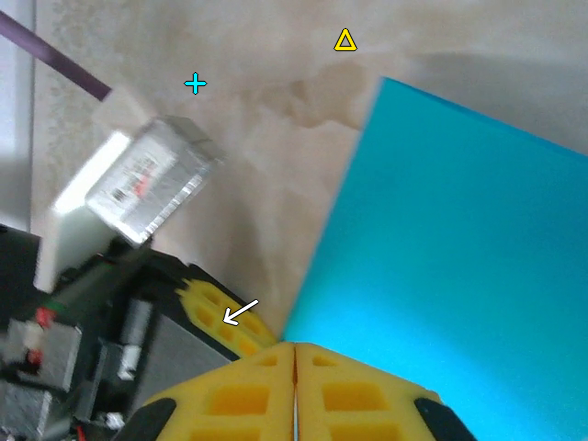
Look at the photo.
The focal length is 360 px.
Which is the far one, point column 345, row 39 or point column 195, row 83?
point column 195, row 83

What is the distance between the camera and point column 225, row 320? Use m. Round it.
0.16m

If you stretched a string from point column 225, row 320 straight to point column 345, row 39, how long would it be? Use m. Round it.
0.13m

